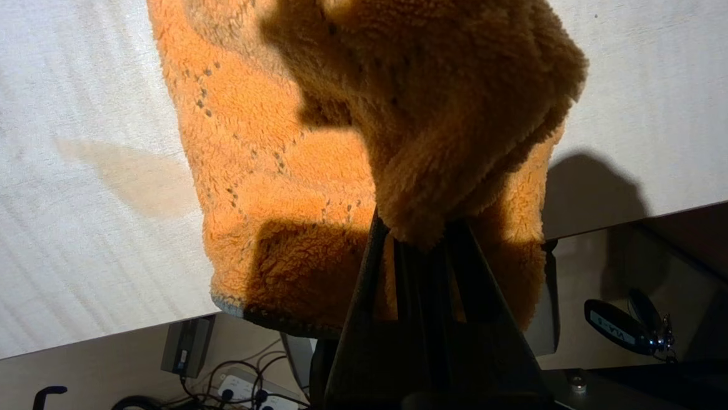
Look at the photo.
Q: ok so pixel (627, 146) and pixel (364, 384), which one is further away from the camera in this shot
A) pixel (364, 384)
B) pixel (627, 146)
A: B) pixel (627, 146)
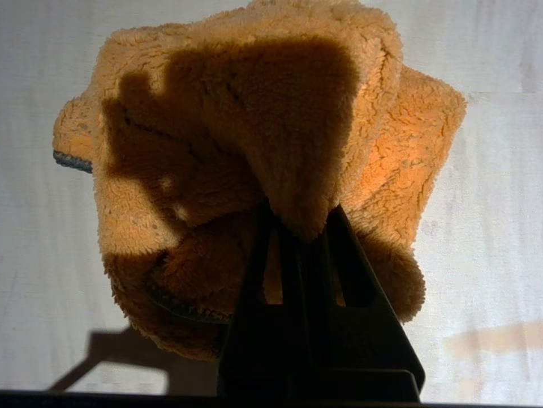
Q: ok so pixel (367, 336) and pixel (508, 134), which one is further away from the camera in this shot
A) pixel (508, 134)
B) pixel (367, 336)
A: A) pixel (508, 134)
